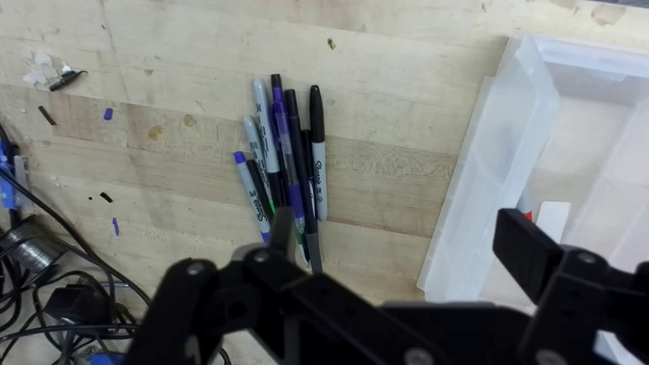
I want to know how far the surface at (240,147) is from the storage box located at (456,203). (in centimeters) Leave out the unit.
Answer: 21.6
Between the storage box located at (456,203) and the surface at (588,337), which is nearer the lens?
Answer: surface at (588,337)
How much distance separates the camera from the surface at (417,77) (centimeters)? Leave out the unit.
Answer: 31.5
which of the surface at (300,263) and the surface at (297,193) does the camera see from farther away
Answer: surface at (300,263)
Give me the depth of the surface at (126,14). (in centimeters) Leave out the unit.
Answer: 32.1
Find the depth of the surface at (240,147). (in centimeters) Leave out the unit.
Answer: 36.3
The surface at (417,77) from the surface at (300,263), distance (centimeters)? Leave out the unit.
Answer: 22.7
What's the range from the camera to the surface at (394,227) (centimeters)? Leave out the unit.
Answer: 38.2
